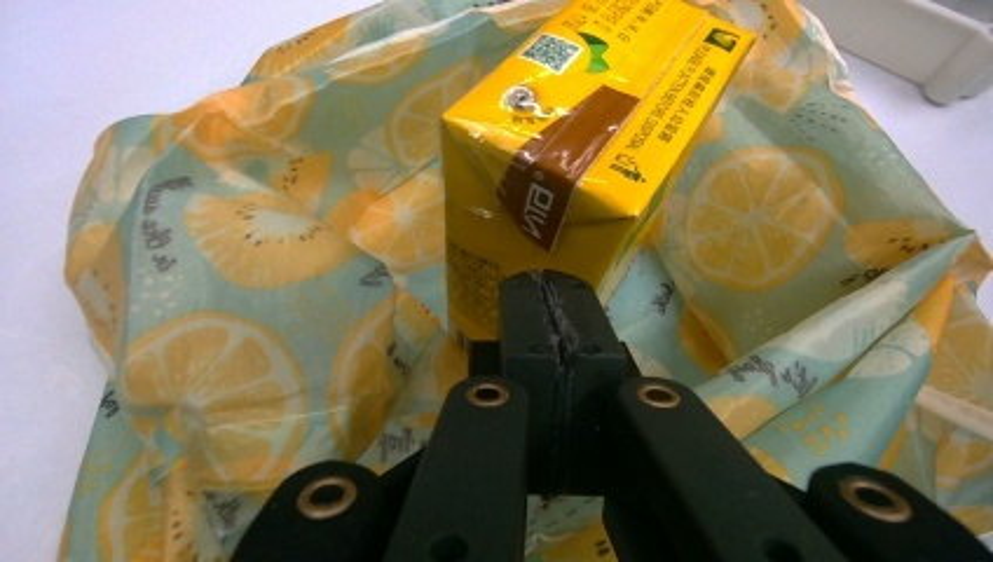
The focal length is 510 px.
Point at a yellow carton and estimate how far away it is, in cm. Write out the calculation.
Pixel: (567, 134)
Endpoints: (460, 102), (652, 210)
Apparent size = √((652 − 460)² + (210 − 102)²) = 220 px
Actual size ≈ 4.0 cm
Distance = focal length × actual size / apparent size = 510 × 4.0 / 220 = 9.3 cm
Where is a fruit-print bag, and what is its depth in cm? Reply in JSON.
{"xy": [256, 256], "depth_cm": 13.0}
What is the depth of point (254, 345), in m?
0.121
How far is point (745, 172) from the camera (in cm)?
17.0
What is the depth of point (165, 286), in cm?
12.3
